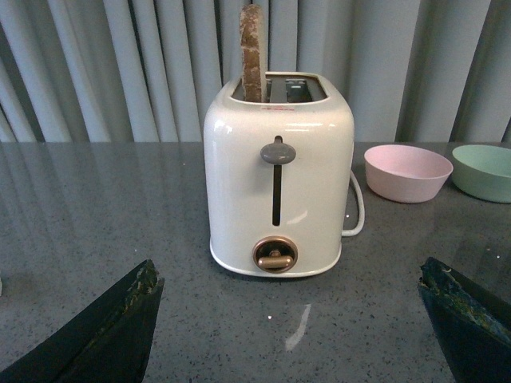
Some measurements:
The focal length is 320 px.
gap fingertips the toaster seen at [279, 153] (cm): 12
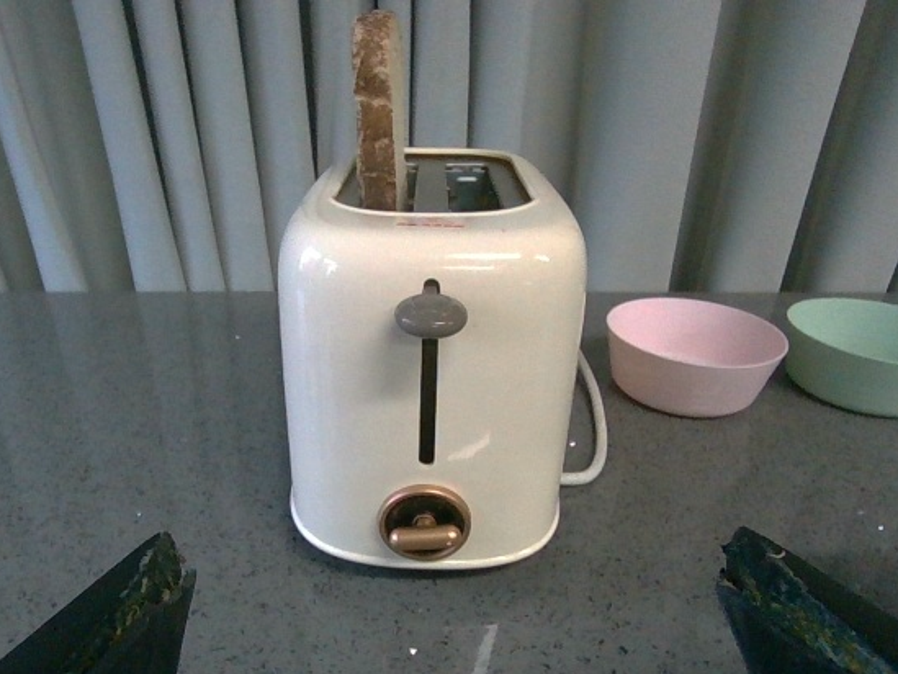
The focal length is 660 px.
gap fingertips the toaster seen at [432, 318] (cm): 12
